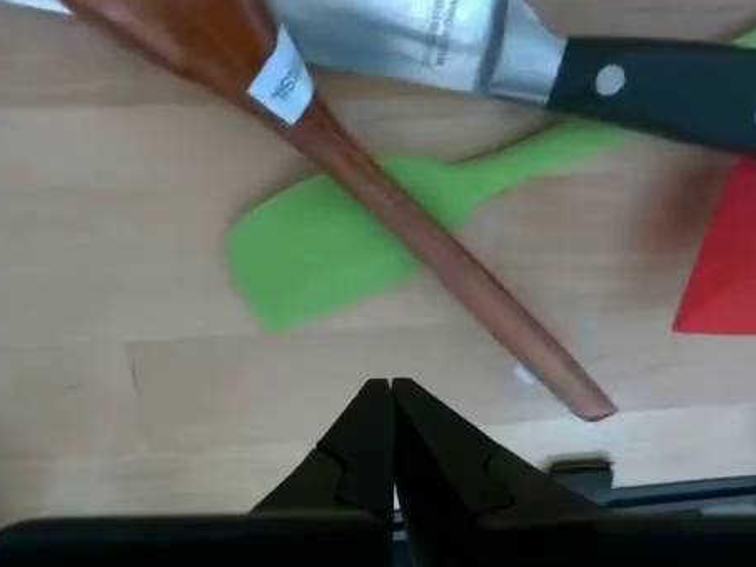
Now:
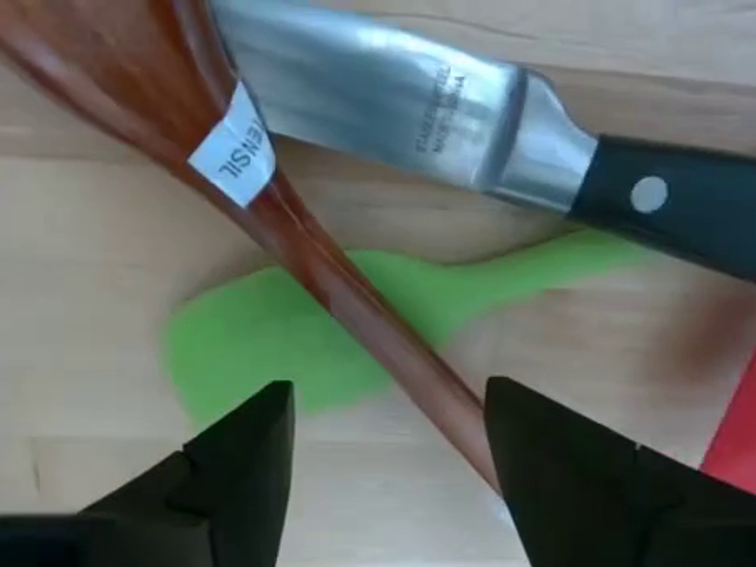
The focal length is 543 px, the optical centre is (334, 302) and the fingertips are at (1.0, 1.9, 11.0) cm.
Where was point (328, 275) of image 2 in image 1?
[364, 177]
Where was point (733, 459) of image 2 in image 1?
[700, 309]
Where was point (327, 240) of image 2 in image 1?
[360, 148]
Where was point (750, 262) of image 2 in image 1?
[695, 128]
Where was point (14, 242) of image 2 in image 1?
[102, 177]
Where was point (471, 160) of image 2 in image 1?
[467, 68]
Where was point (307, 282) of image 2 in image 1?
[348, 185]
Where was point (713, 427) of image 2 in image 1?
[685, 283]
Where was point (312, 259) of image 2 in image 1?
[349, 165]
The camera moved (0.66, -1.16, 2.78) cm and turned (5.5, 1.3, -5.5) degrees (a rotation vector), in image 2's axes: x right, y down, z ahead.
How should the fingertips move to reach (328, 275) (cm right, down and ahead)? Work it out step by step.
In image 1: (364, 177)
Lens distortion: small
With the camera's turn undone = (364, 177) rotated by (-5.5, -1.3, 5.5) degrees = (360, 234)
Parallax in y = 234 - 275 = -41 px
Pixels from centre = 234 - 302 = -68 px
Depth = (focal length × move down - pixels from centre × move ahead) / parallax = (543 × (-1.16) - (-68) × 2.78) / (-41) = (-629.88 - (-189.04)) / (-41) = -440.84 / (-41) = 10.8 cm
Right of the camera = (x - centre x) × depth / focal length = (328 - 334) × 10.8 / 543 = -0.1 cm
Down from the camera = (y - centre y) × depth / focal length = (275 - 302) × 10.8 / 543 = -0.5 cm
From the fingertips = (right, down, depth) - fingertips = (-0.1, -0.5, 10.8) - (1.0, 1.9, 11.0) = (-1.1, -2.4, -0.2) cm
Between the fingers? no
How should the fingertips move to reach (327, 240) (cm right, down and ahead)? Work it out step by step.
In image 1: (360, 148)
Lens distortion: small
With the camera's turn undone = (360, 148) rotated by (-5.5, -1.3, 5.5) degrees = (359, 206)
Parallax in y = 206 - 240 = -34 px
Pixels from centre = 206 - 302 = -96 px
Depth = (focal length × move down - pixels from centre × move ahead) / parallax = (543 × (-1.16) - (-96) × 2.78) / (-34) = (-629.88 - (-266.88)) / (-34) = -363 / (-34) = 10.7 cm
Right of the camera = (x - centre x) × depth / focal length = (327 - 334) × 10.7 / 543 = -0.1 cm
Down from the camera = (y - centre y) × depth / focal length = (240 - 302) × 10.7 / 543 = -1.2 cm
From the fingertips = (right, down, depth) - fingertips = (-0.1, -1.2, 10.7) - (1.0, 1.9, 11.0) = (-1.1, -3.1, -0.3) cm
Between the fingers? no
